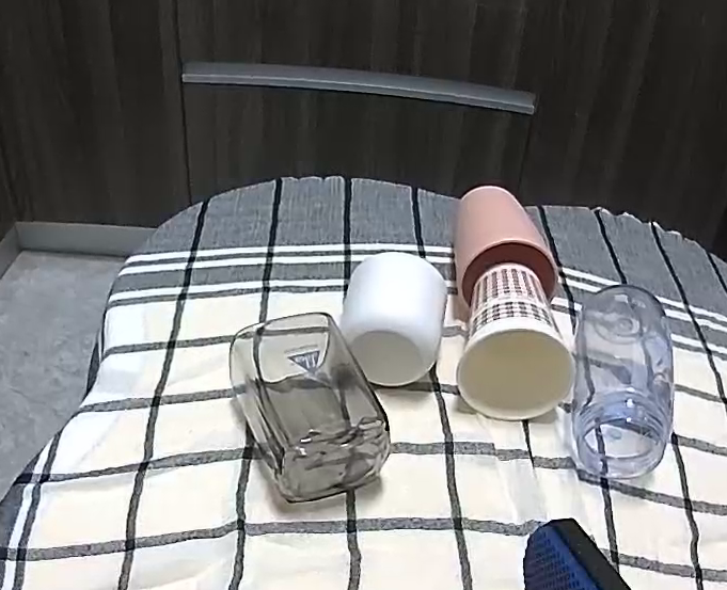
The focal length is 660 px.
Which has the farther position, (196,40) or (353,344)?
(196,40)

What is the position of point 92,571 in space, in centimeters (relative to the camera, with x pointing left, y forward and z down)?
(13.7, 29.5, 14.3)

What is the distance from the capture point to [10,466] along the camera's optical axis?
88.0 cm

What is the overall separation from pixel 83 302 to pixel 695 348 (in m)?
1.073

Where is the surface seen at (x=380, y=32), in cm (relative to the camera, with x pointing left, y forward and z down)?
(-3.8, 99.2, -41.9)

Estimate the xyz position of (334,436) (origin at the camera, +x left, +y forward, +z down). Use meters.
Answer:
(0.014, 0.328, 0.072)

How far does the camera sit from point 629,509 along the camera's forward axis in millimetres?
367

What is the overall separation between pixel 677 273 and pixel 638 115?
58.0cm

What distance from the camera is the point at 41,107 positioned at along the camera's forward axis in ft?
3.511

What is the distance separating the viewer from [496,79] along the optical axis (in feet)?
3.370

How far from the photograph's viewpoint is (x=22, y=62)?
1012 millimetres

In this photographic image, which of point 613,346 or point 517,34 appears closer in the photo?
point 613,346

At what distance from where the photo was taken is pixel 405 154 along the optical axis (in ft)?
3.674

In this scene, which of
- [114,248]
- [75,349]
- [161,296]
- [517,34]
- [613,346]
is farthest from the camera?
[114,248]

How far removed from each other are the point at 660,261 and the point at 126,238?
101.8 cm

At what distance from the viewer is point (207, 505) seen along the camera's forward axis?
33.9cm

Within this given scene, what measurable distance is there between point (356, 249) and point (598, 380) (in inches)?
9.57

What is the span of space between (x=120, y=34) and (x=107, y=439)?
0.856 m

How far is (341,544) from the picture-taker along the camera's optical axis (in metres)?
0.331

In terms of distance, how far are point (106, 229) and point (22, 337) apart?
0.922 ft

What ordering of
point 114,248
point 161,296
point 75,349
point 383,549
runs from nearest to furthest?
1. point 383,549
2. point 161,296
3. point 75,349
4. point 114,248

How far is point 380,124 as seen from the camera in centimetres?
108.5

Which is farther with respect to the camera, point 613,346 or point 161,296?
point 161,296
